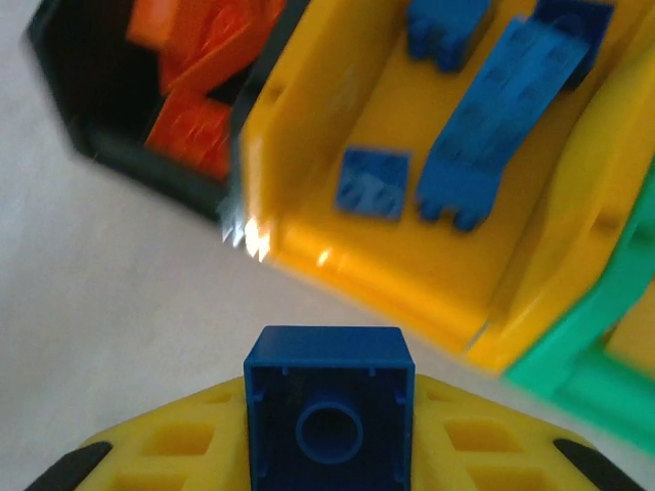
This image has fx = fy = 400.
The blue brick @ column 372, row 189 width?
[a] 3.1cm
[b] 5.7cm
[a]
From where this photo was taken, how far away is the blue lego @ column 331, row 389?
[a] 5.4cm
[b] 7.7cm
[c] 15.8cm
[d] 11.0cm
[b]
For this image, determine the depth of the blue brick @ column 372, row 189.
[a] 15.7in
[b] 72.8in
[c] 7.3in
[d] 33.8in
[c]
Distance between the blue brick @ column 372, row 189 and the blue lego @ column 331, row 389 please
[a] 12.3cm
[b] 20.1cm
[a]
